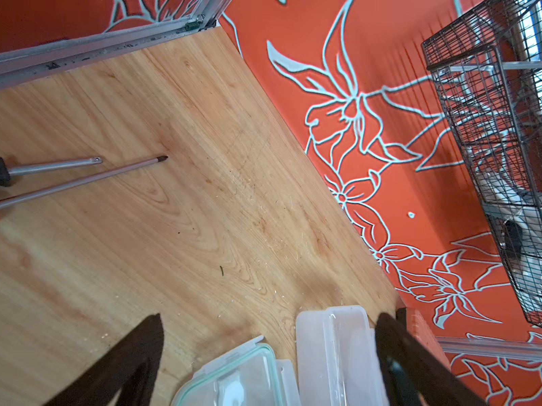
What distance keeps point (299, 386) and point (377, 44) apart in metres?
0.52

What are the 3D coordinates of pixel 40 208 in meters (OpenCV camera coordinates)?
(-0.194, 0.004, 0.186)

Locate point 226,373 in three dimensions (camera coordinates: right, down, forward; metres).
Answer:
(-0.052, 0.184, 0.266)

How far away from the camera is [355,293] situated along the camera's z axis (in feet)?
1.77

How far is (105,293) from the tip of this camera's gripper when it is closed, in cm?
18.5

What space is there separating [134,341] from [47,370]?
16.6cm

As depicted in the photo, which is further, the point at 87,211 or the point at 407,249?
the point at 407,249

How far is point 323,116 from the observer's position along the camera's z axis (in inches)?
19.66

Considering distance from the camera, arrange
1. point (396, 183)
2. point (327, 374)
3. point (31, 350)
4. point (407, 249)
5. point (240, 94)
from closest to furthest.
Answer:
point (31, 350)
point (327, 374)
point (240, 94)
point (396, 183)
point (407, 249)

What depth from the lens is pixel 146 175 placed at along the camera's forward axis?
259mm

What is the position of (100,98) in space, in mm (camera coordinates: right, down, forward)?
(-189, -108, 244)

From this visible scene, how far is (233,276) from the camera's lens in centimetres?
30.9

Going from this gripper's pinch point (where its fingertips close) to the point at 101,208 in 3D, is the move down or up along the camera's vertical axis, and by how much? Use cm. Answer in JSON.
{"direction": "up", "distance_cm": 4.3}

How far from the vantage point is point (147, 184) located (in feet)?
0.84

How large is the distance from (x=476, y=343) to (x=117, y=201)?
1.13m

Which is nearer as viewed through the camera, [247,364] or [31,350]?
[31,350]

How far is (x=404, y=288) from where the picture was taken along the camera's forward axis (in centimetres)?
77.0

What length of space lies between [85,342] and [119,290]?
1.61 inches

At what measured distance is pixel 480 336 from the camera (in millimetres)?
795

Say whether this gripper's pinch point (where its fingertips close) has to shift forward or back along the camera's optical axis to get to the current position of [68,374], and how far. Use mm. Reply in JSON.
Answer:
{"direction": "forward", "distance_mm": 79}

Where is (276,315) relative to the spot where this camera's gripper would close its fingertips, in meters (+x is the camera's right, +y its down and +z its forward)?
(0.010, 0.110, 0.250)

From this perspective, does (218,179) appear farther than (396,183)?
No

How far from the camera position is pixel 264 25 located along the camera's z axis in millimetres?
422

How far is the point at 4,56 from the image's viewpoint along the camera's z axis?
204 millimetres

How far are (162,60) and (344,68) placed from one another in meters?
0.32

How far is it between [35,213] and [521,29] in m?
0.57

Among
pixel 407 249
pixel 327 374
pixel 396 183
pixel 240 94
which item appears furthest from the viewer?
pixel 407 249
